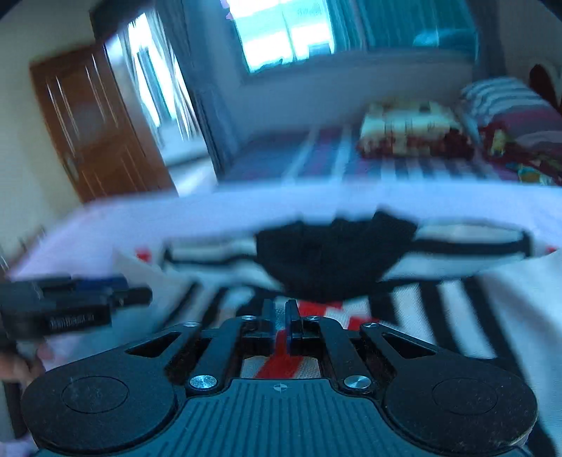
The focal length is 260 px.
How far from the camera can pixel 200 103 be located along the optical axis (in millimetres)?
1460

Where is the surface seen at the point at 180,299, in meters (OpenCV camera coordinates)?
(-0.094, 0.053, 0.227)

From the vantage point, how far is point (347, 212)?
274mm

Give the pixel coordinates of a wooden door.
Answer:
(91, 123)

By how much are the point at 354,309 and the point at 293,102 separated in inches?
63.13

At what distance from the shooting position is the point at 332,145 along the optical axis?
3.964 feet

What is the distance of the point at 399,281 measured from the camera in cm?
18.6

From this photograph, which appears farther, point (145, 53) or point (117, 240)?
point (145, 53)

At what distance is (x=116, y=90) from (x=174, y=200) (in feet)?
6.79

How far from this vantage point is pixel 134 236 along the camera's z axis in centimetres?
37.3

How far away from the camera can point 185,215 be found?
375 mm

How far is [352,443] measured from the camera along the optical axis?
39 millimetres

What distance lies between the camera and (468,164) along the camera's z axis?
78.0cm

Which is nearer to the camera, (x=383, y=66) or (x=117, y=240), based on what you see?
(x=117, y=240)

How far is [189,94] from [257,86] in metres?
0.45

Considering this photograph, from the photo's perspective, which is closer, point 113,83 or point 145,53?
point 113,83

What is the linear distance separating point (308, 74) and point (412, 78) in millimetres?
633

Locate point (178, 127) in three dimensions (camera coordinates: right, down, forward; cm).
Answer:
(-136.1, -153.4, 303.0)

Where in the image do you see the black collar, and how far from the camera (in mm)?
(330, 253), 227 mm

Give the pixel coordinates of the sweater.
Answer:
[509,299]
